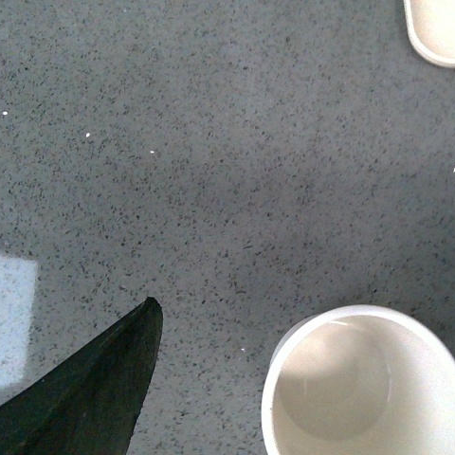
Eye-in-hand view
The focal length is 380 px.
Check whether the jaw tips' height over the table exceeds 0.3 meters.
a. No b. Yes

a

